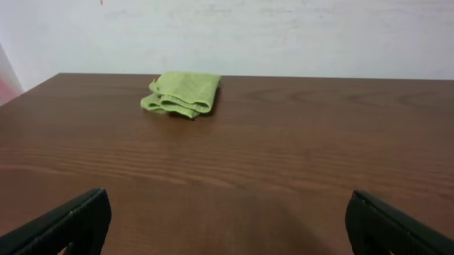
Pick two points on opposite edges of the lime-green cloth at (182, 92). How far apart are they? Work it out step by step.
Physical size ≈ 12.8 cm
Opposite edges: (149, 88), (213, 97)
Apparent size = √((213 - 149)² + (97 - 88)²) = 65 px
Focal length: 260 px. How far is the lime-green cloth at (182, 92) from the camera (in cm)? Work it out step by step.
Depth = focal length · physical size / apparent size = 260 · 12.8 / 65 = 51.2 cm
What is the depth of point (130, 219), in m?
0.292
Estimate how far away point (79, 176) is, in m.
0.354
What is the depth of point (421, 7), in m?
0.523
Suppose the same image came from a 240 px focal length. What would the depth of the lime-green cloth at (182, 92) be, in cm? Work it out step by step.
Depth = focal length · physical size / apparent size = 240 · 12.8 / 65 = 47.3 cm
